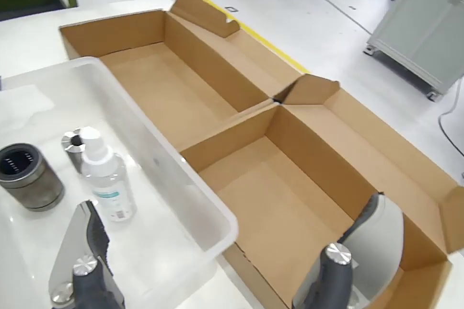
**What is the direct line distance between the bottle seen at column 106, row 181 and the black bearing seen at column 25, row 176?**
92 millimeters

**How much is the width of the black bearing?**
50 millimeters

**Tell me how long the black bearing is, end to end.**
82 millimeters

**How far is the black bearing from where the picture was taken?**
227 millimeters

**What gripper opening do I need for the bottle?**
39 millimeters

